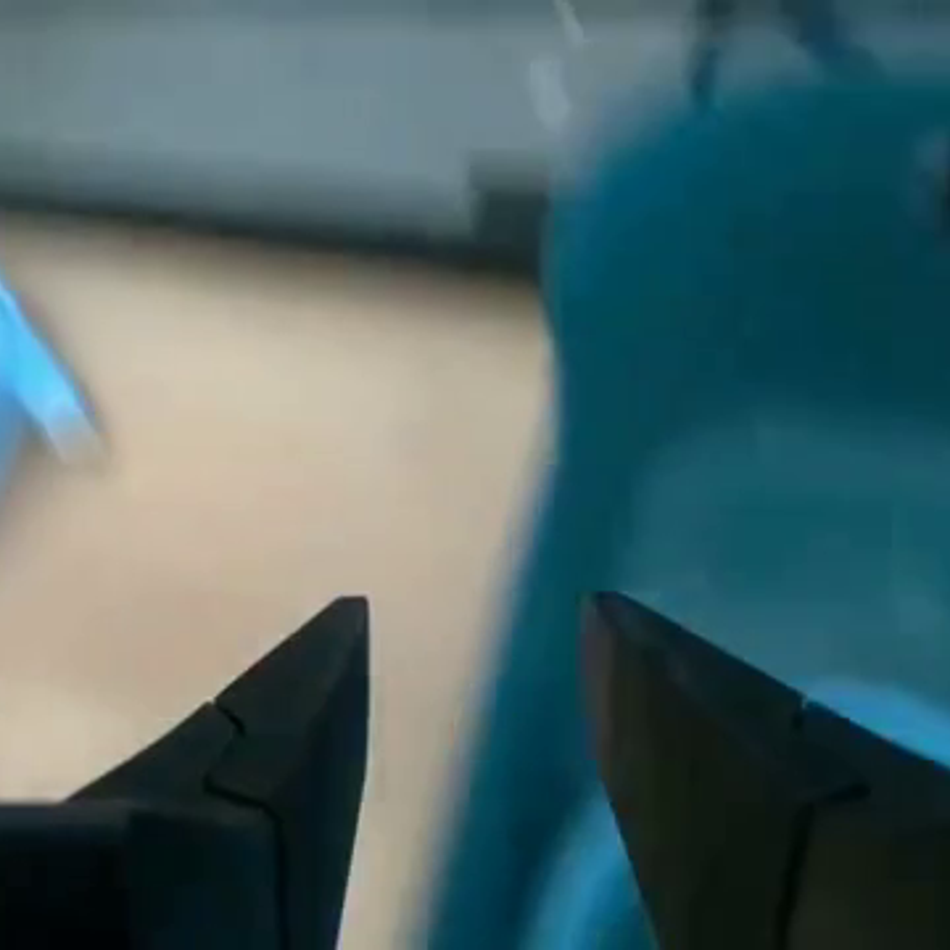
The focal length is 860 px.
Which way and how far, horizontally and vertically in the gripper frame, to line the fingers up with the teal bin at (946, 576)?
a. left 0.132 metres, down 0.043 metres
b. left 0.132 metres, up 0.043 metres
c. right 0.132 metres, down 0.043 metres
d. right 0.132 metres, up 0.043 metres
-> c
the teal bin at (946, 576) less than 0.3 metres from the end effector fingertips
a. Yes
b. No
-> a
